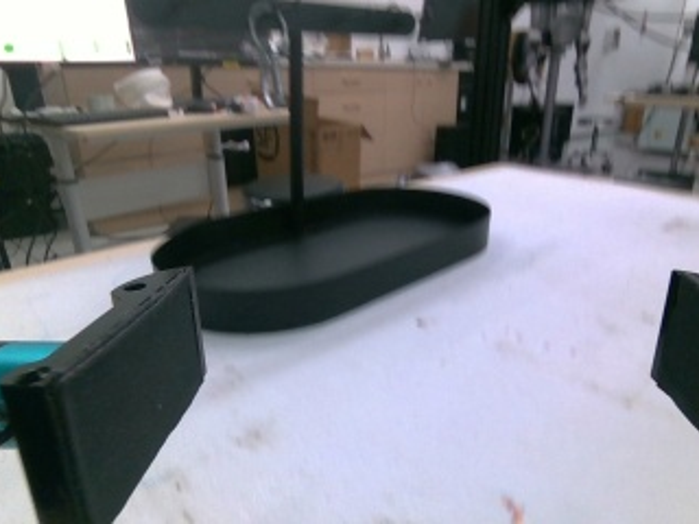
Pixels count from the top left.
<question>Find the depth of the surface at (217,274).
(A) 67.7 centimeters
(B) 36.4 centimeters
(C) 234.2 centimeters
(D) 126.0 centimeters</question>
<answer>(B)</answer>
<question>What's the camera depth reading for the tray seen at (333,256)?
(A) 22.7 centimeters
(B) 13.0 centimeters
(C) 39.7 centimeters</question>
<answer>(C)</answer>
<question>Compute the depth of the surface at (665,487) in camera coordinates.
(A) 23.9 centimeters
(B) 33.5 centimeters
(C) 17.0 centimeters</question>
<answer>(C)</answer>
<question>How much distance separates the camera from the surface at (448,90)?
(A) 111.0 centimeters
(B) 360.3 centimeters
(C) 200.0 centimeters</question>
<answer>(B)</answer>
